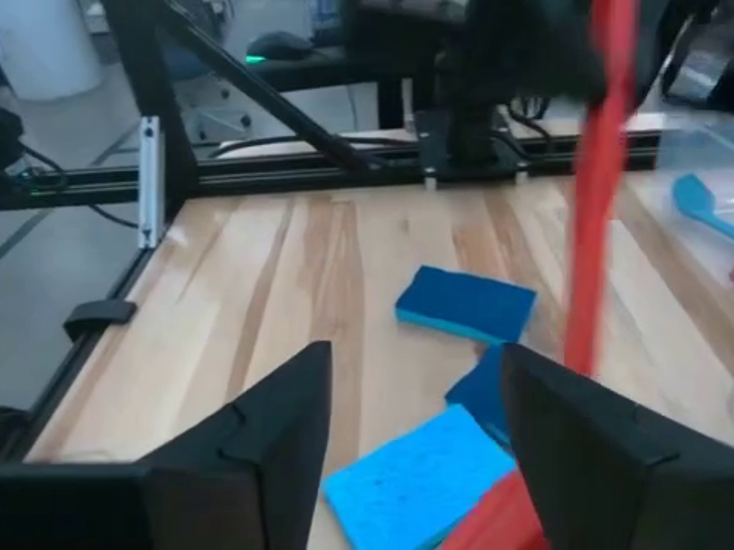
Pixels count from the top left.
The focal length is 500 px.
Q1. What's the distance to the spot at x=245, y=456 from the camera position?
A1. 6.0 centimetres

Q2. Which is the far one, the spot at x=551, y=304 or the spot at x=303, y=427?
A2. the spot at x=551, y=304

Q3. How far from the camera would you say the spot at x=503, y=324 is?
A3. 40.9 centimetres

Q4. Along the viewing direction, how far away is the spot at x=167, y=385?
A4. 39.2 centimetres

